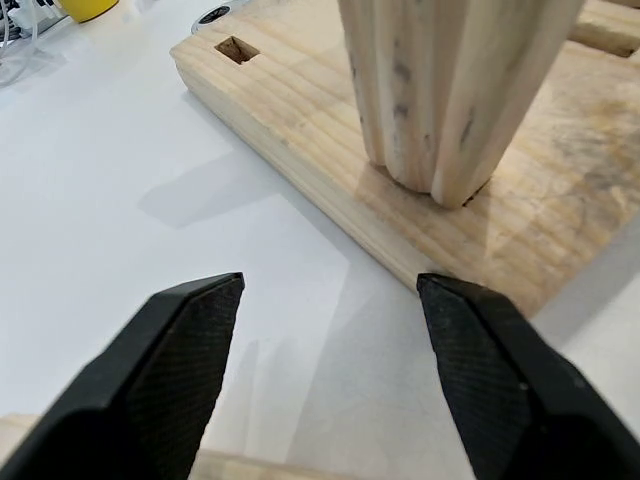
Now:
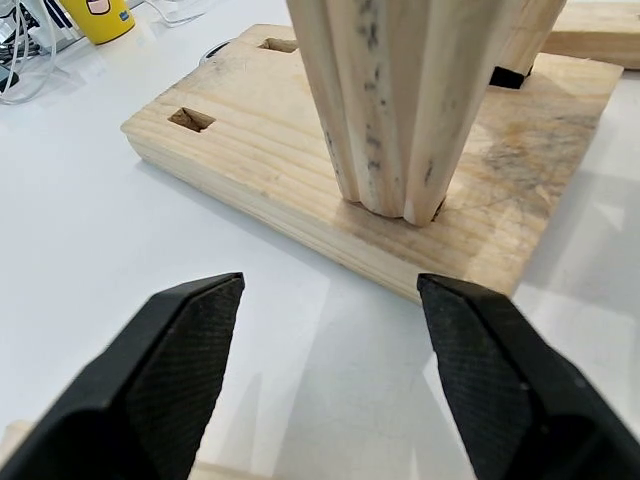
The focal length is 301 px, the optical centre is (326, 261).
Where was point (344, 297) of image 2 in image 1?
[358, 271]
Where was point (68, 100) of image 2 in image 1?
[51, 80]
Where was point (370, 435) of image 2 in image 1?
[394, 416]
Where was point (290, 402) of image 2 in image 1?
[304, 384]
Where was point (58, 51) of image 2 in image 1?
[40, 32]
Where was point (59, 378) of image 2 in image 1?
[51, 367]
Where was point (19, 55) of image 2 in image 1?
[0, 39]
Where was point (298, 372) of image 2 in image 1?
[311, 352]
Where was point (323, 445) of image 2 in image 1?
[343, 428]
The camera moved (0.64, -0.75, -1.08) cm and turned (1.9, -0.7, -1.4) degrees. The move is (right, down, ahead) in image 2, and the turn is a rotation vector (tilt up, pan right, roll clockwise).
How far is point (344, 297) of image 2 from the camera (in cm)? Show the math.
Same point in image 1: (358, 271)
Lens distortion: small
Corrected for the turn = (358, 271) rotated by (-1.9, 0.7, 1.4) degrees = (361, 282)
Disparity in x = 361 − 344 = 17 px
Pixels from centre = 361 − 326 = 35 px
Depth = (focal length × move right − pixels from centre × move ahead) / disparity = (301 × 0.64 − 35 × (-1.08)) / 17 = (192.64 − (-37.8)) / 17 = 230.44 / 17 = 13.6 cm
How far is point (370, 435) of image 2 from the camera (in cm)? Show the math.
Same point in image 1: (394, 416)
Lens distortion: small
Corrected for the turn = (394, 416) rotated by (-1.9, 0.7, 1.4) degrees = (395, 431)
Disparity in x = 395 − 370 = 25 px
Pixels from centre = 395 − 326 = 69 px
Depth = (focal length × move right − pixels from centre × move ahead) / disparity = (301 × 0.64 − 69 × (-1.08)) / 25 = (192.64 − (-74.52)) / 25 = 267.16 / 25 = 10.7 cm
